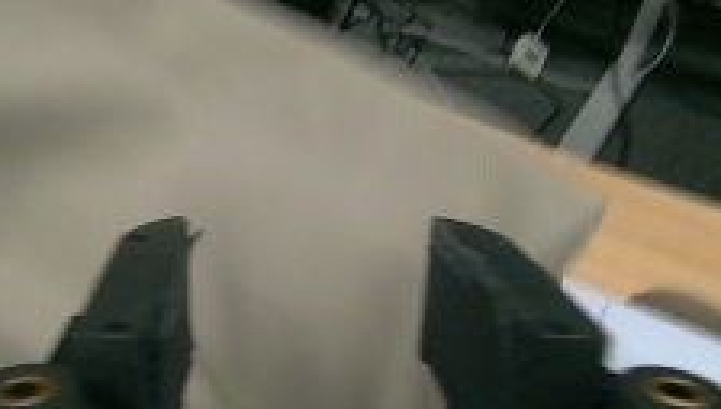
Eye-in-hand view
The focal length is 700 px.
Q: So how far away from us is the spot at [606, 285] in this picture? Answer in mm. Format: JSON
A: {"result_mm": 313}
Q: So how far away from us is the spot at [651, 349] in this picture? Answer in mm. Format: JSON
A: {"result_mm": 270}
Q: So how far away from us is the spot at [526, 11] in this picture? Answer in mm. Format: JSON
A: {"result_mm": 1682}
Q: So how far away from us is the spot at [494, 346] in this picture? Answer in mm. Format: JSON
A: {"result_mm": 81}
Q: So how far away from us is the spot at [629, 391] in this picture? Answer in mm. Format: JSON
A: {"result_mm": 73}
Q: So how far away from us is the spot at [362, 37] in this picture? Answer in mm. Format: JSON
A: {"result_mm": 1652}
